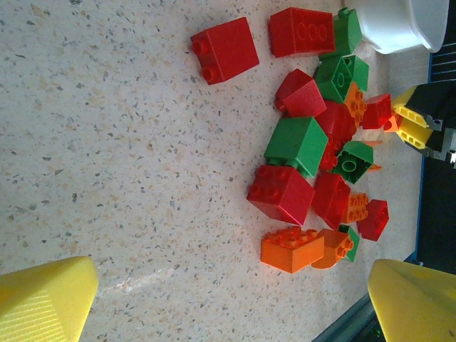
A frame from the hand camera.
Q1. Is the closest approach of the TCP's axis to the red brick seen at <281, 192> within 2 cm?
A1. No

Q2. What's the z-distance of the orange brick seen at <293, 248> from the camera?
A2. 21.3 cm

Q3. sideways move needed to align with the orange brick seen at <293, 248>?
A3. Right by 4.7 cm

Q4. Along the approach axis only, how far from the fingertips to the red brick seen at <281, 192>?
A4. 10.2 cm

